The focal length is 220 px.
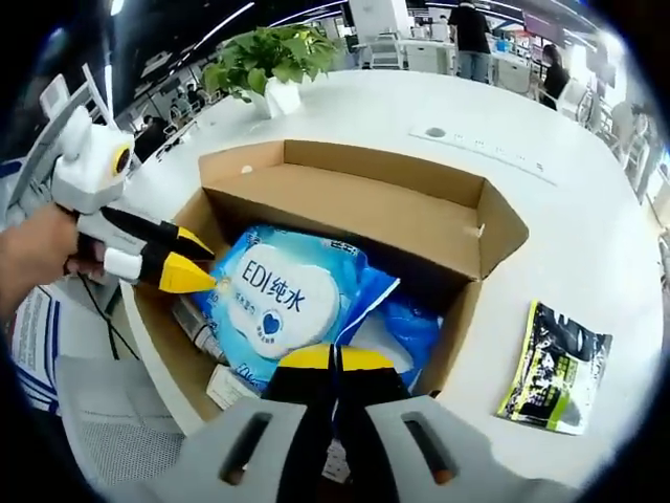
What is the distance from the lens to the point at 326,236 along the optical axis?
15.5cm

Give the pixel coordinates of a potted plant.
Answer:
[266, 58]

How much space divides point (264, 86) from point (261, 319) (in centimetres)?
50.4

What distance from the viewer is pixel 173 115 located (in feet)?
12.767

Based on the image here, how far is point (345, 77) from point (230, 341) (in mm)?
990

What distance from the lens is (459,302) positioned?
0.110 metres

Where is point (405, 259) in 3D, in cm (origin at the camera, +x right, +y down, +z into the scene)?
(4.2, 0.7, 12.6)

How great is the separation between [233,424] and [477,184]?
0.894ft

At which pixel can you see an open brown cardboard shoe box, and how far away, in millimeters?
(387, 209), 181 millimeters

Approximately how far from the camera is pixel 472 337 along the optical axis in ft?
0.512

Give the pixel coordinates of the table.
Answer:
(586, 242)

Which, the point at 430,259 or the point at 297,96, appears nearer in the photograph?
the point at 430,259

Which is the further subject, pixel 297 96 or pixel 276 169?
pixel 297 96

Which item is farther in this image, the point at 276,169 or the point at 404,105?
the point at 404,105

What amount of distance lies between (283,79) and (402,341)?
0.578 m

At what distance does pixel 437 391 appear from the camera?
79 millimetres

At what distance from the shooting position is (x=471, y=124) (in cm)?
34.6

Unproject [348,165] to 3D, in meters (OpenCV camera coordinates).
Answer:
(0.017, -0.111, 0.282)

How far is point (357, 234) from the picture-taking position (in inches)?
5.39

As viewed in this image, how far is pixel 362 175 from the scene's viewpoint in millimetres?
276
